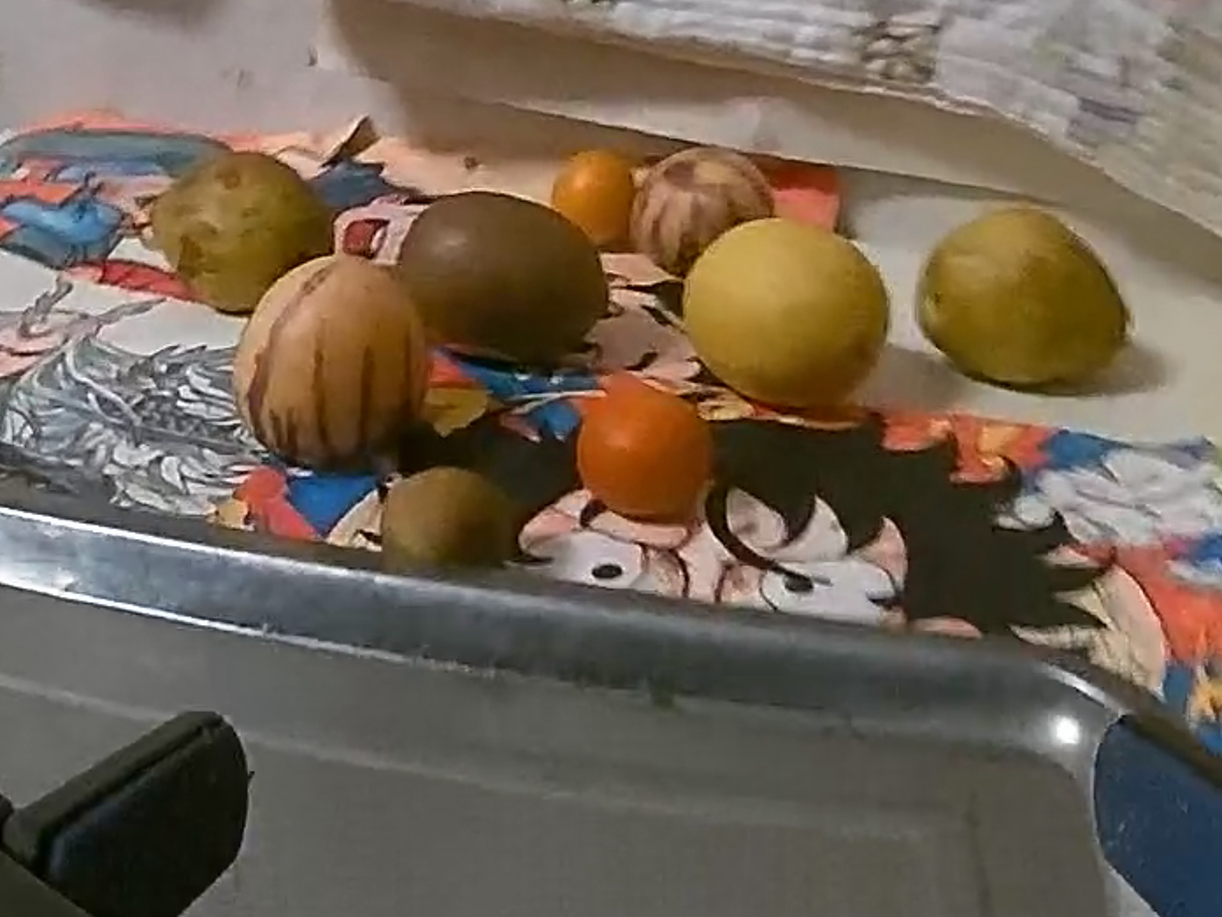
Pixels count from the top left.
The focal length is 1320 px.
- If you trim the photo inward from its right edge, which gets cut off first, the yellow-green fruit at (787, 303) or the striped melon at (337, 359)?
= the yellow-green fruit
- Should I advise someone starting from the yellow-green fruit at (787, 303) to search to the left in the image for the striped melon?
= yes
